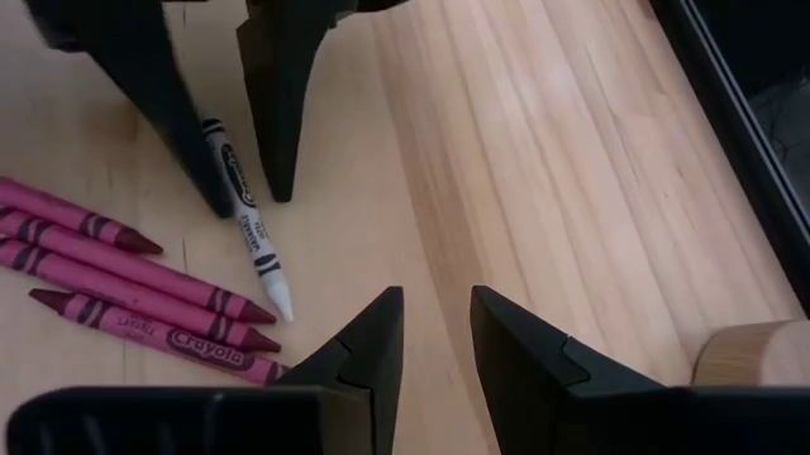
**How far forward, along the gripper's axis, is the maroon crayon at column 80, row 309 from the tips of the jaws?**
1.3 centimeters ahead.

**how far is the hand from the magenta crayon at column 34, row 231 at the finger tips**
About 13.0 centimeters.

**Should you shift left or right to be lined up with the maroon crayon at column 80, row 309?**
Easy: left.

